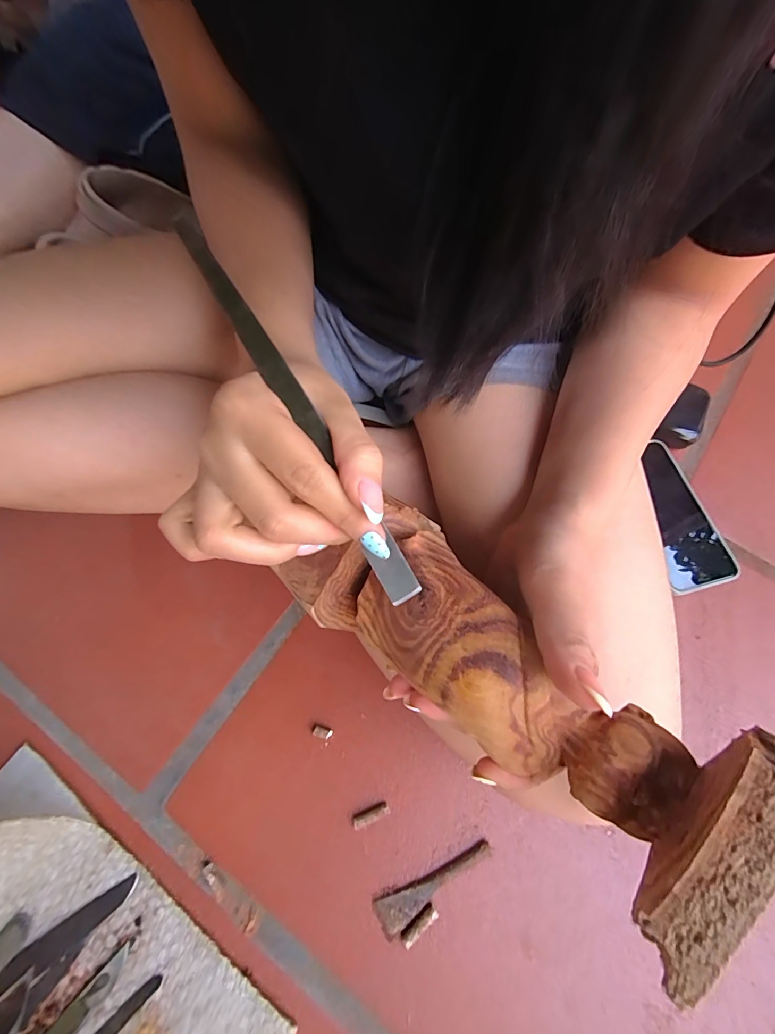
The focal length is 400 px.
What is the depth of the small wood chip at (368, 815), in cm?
33.2
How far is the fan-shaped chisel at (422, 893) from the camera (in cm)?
31.7
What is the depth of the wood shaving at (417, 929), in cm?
30.8
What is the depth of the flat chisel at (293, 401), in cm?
17.9
